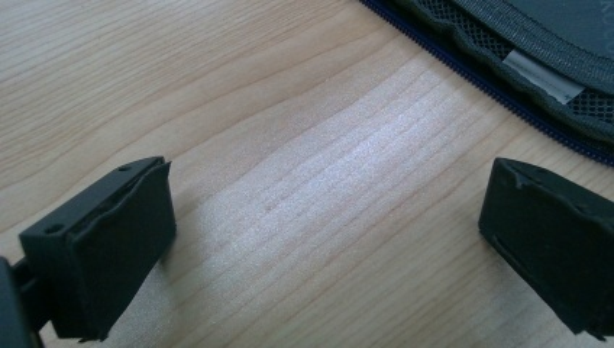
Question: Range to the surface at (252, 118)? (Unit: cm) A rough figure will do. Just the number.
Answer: 11

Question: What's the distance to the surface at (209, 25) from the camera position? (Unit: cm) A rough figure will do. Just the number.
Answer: 13

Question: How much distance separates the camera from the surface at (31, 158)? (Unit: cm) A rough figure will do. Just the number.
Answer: 11

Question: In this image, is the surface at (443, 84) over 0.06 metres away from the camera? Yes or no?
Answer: yes

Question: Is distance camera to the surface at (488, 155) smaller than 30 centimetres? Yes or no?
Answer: yes

